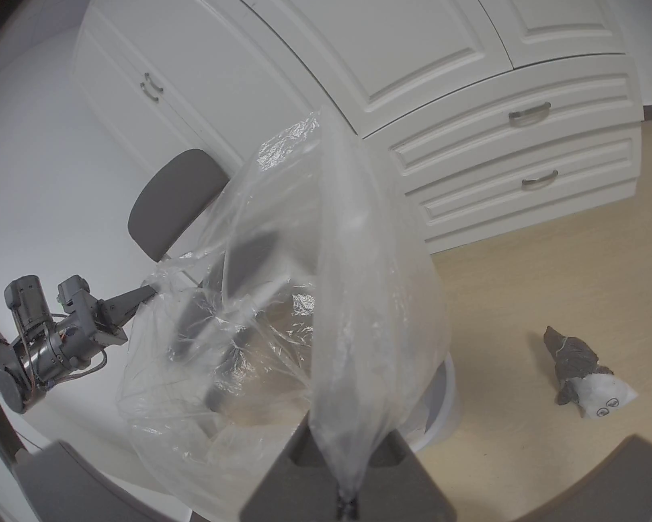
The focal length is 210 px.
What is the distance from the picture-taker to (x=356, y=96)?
0.41m

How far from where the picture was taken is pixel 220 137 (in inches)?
22.40

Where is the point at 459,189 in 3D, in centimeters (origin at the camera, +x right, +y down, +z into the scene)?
(35.8, -20.1, 48.9)

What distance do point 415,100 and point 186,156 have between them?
68.2cm

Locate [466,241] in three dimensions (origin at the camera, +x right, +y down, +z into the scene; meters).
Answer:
(0.463, -0.071, 0.600)

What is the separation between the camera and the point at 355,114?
1.451ft

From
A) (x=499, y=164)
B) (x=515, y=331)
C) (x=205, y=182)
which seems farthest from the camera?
(x=205, y=182)

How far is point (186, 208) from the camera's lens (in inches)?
24.15

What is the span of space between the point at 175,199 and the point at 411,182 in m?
0.72

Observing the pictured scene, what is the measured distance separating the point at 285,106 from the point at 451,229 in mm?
588

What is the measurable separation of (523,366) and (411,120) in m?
0.59

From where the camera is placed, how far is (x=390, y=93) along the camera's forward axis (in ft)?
1.26

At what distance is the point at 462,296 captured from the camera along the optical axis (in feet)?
1.65

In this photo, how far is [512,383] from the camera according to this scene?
0.922ft

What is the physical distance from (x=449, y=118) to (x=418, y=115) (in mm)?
70

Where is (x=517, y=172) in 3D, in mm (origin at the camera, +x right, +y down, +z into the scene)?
(486, -241, 388)

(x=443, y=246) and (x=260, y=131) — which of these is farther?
(x=443, y=246)

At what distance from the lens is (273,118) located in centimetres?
49.7

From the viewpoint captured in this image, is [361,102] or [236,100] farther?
[236,100]

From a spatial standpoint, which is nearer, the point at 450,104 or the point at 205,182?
the point at 450,104

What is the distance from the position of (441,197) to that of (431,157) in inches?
4.88

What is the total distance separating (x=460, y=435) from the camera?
0.28 meters

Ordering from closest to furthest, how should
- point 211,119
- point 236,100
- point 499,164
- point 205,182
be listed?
point 499,164, point 236,100, point 211,119, point 205,182
